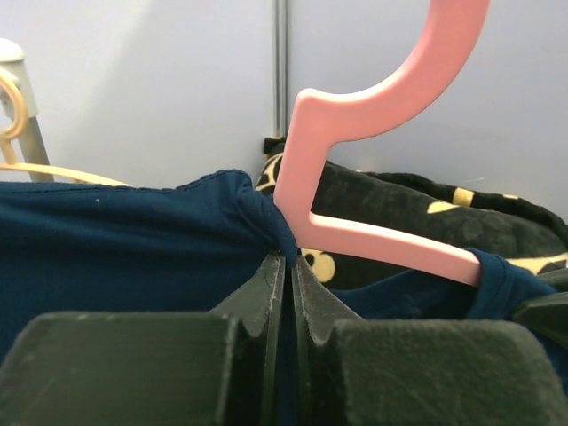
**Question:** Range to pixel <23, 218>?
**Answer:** The depth is 14.0 cm.

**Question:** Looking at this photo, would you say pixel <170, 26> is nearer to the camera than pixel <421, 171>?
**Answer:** yes

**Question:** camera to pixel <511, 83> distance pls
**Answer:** I'd estimate 57.2 cm.

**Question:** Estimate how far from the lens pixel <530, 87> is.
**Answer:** 56.0 cm from the camera.

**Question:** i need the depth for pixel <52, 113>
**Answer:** Around 48.4 cm.

